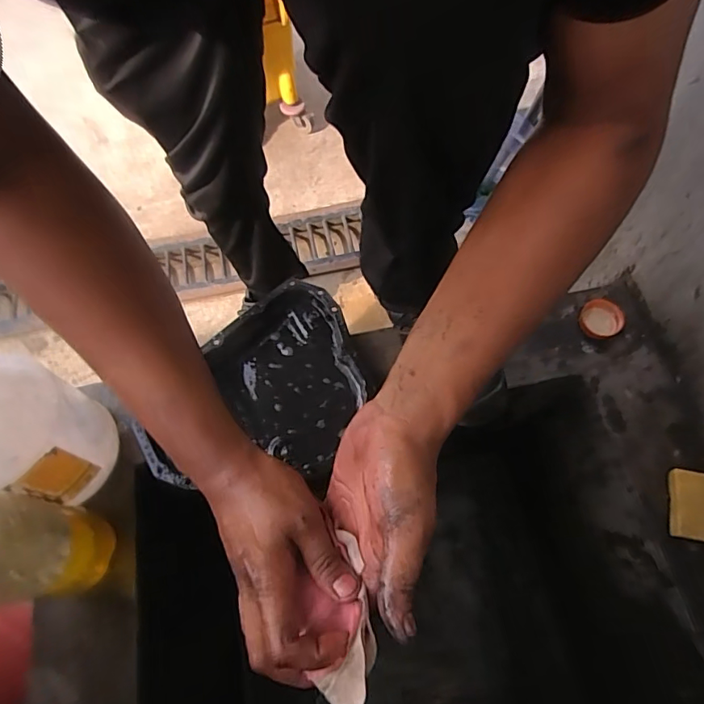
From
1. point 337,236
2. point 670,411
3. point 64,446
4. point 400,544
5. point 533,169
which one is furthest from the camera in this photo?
point 337,236

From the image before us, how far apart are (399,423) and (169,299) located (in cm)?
19.6

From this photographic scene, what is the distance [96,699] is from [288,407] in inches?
14.72

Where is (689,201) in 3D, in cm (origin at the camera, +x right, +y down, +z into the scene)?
(38.9, -17.3, 56.5)

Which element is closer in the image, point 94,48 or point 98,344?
point 98,344

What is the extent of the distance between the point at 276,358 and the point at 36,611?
40.6 cm

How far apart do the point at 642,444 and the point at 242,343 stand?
1.736 feet

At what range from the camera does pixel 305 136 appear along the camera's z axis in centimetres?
156.0

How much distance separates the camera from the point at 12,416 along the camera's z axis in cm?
44.5

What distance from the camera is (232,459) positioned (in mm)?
330

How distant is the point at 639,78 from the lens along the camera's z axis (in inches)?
10.51

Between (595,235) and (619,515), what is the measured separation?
457 millimetres

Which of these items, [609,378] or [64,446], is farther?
[609,378]

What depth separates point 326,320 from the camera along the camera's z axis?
2.238 feet

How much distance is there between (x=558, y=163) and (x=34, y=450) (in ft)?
1.687

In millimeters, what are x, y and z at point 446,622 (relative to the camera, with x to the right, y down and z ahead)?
(197, 560, 993)

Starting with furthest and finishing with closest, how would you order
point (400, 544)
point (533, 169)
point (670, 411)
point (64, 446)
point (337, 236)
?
1. point (337, 236)
2. point (670, 411)
3. point (64, 446)
4. point (533, 169)
5. point (400, 544)

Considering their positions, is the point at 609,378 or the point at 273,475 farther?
the point at 609,378

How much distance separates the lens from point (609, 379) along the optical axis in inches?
25.20

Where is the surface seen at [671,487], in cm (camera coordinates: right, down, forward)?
(37.4, 15.9, 56.5)

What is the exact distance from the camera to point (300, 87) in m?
1.511

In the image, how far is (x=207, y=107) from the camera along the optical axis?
57.7cm

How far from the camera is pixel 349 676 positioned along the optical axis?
30.0cm
